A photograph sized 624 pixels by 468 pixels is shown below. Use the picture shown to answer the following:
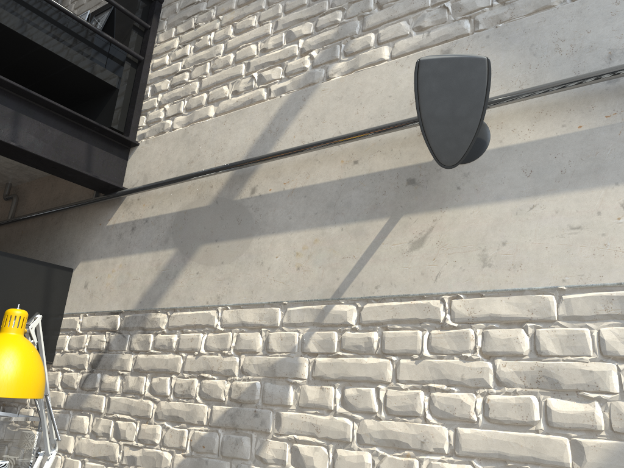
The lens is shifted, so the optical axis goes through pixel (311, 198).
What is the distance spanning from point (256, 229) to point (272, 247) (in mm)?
109

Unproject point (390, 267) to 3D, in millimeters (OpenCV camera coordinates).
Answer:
(223, 194, 1534)

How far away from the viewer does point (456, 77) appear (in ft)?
4.15

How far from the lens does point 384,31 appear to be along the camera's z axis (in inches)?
72.2

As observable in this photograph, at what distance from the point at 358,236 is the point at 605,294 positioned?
2.22 ft

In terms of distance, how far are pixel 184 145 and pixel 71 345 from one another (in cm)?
97

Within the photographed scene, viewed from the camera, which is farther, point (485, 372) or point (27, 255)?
point (27, 255)

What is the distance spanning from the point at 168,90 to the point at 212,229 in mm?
841

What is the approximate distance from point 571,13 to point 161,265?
1640 millimetres

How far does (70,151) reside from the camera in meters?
2.27

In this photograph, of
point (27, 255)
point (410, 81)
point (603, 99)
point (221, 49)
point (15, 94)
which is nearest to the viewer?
point (603, 99)

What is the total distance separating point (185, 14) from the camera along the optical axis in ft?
8.59

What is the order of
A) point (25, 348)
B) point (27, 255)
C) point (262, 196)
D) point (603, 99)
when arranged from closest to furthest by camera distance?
point (25, 348) < point (603, 99) < point (262, 196) < point (27, 255)

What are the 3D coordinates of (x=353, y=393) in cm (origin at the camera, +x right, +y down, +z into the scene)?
(11, 53, 147)

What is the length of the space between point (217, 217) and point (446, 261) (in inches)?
36.3

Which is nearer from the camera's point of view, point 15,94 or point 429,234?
point 429,234

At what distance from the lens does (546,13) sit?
1508 mm

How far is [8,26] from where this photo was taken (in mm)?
2155

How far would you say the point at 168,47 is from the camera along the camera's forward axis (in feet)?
8.58

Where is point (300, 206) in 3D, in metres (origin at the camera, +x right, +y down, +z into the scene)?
(-0.04, 0.02, 1.80)

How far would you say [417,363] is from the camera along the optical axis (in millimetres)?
1398

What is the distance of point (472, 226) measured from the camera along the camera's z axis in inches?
56.3

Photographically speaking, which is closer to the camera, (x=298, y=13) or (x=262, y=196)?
(x=262, y=196)
